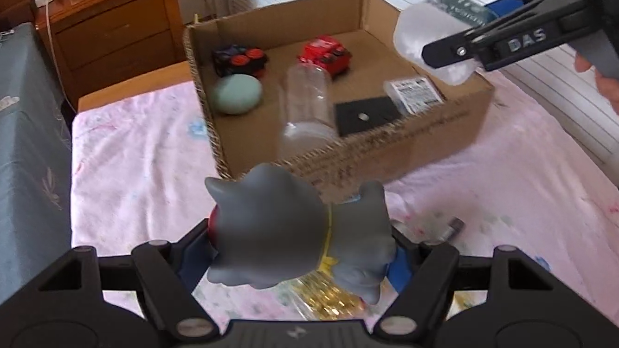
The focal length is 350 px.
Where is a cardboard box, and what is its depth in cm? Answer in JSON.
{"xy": [363, 21], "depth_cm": 46.3}
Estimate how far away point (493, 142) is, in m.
0.335
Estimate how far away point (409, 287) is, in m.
0.074
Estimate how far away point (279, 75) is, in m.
0.397
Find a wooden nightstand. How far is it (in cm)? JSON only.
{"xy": [120, 29], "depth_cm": 96.0}
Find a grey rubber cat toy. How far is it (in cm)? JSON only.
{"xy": [270, 233], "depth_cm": 11.6}
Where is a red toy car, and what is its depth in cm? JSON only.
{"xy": [324, 50], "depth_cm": 37.9}
